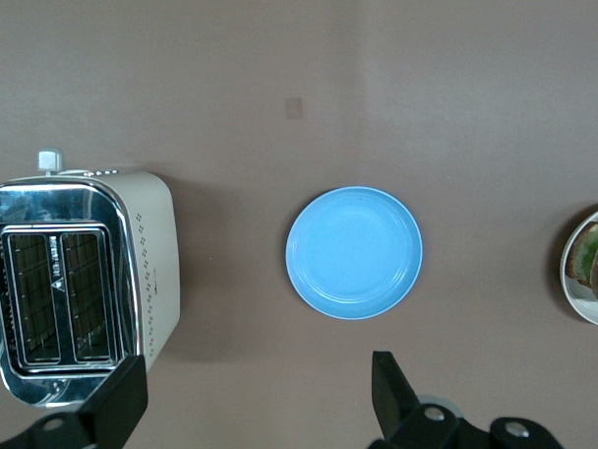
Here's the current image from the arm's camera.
how much further forward from fingertips to the toaster at [79, 246]
Use m.

0.233 meters

Tell me how much farther the gripper must advance to line up with the blue plate at [354, 251]. Use m.

0.404 meters

To line the tool tip up with the toaster at [79, 246], do you move up or down in the image?

up

Is the toaster at [79, 246] located at the right of the gripper, in this picture? (Y/N)

N

